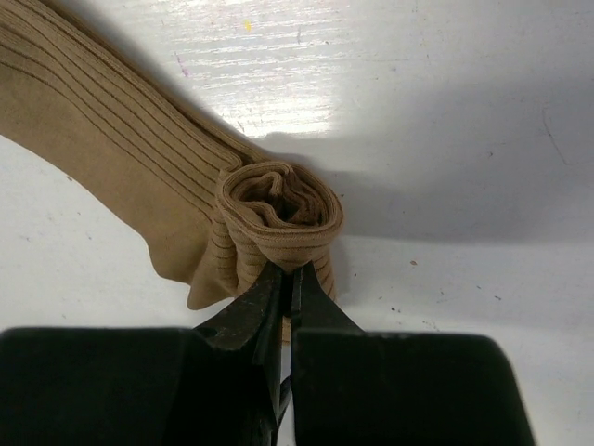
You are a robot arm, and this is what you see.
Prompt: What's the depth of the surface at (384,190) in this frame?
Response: 14 cm

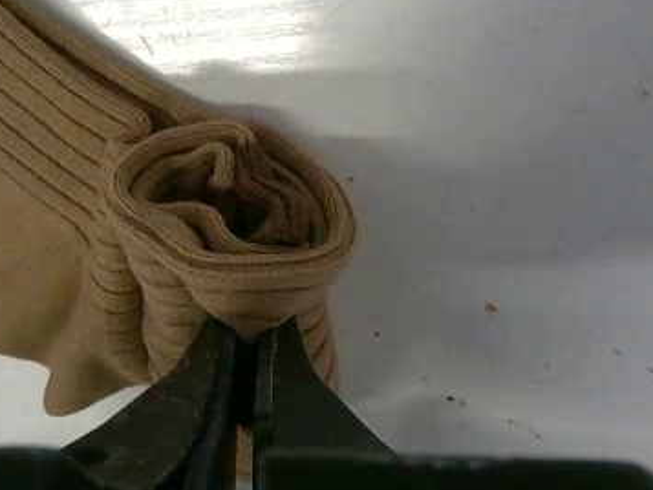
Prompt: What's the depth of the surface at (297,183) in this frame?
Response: 14 cm

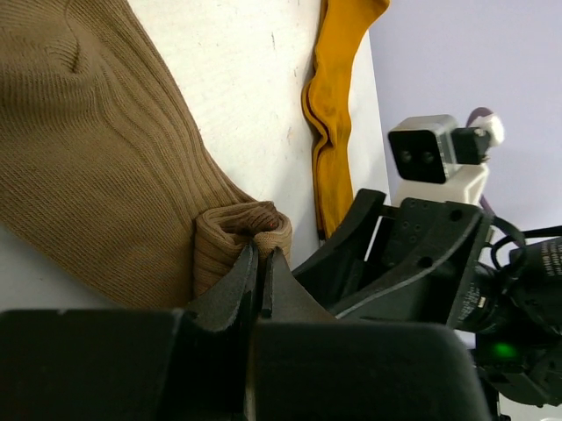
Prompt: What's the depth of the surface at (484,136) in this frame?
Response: 22 cm

